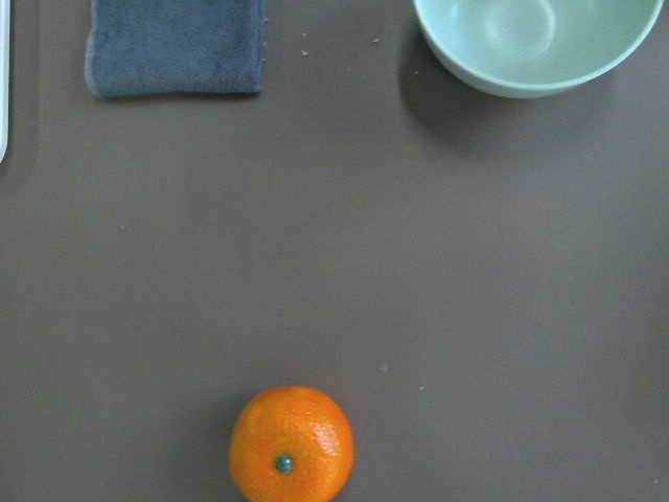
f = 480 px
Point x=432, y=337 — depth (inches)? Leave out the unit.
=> 12.2
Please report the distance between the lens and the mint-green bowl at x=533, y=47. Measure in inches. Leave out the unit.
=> 11.9
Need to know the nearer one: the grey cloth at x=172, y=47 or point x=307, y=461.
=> point x=307, y=461
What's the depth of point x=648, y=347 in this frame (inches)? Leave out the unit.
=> 11.6
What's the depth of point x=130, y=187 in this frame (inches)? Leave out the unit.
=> 13.4
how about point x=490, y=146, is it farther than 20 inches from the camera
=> no
